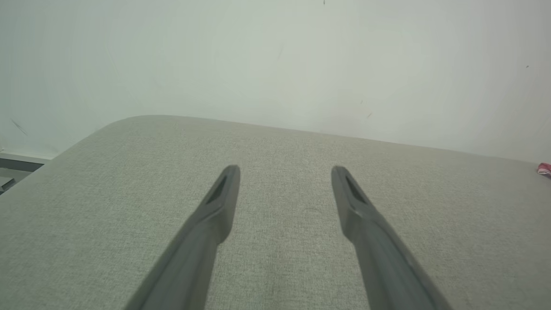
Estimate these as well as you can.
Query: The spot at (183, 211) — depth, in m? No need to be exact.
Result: 0.24 m.
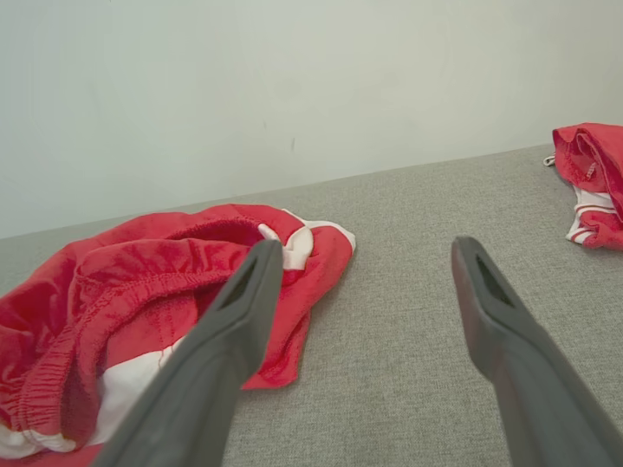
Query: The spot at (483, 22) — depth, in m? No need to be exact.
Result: 0.54 m.
